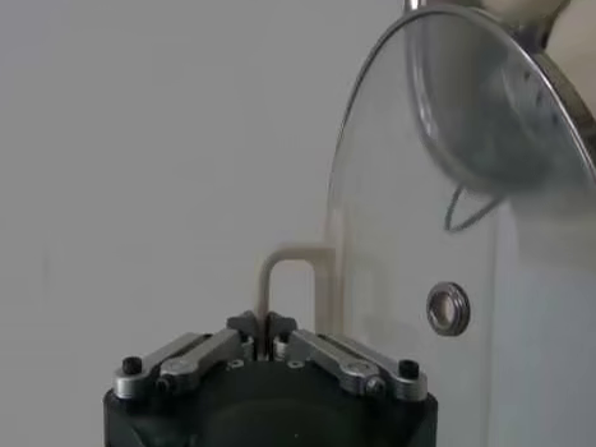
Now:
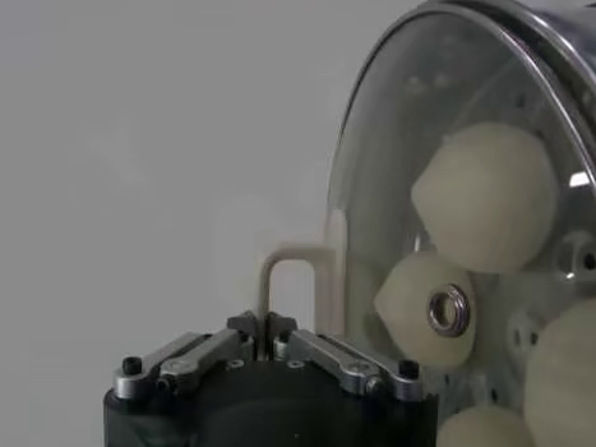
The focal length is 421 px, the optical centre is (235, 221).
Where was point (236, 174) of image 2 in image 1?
out of view
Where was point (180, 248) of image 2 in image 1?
[227, 49]
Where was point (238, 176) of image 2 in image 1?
out of view
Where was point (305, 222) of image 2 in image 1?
[355, 24]
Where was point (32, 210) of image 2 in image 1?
[73, 11]
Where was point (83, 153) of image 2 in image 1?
out of view
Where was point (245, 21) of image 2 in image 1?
out of view
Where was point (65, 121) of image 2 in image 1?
out of view
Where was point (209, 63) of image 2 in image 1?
out of view
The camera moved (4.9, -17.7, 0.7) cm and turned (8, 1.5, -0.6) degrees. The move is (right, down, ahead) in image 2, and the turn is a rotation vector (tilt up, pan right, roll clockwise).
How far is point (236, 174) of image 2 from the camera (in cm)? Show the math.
Match in image 1: out of view, so can't triangulate
Depth ≈ 56.3 cm
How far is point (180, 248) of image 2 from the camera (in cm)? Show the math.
Match in image 1: (227, 49)
Lens distortion: small
With the camera's turn undone = (227, 49) rotated by (-8, -1.5, 0.6) degrees = (218, 114)
Shift in y = 114 - 248 = -134 px
Pixels from centre = 114 - 221 = -107 px
Depth = (focal length · move down - pixels from centre · move ahead) / shift = (421 · (-17.7) - (-107) · 0.7) / (-134) = (-7451.7 - (-74.9)) / (-134) = -7376.8 / (-134) = 55.1 cm
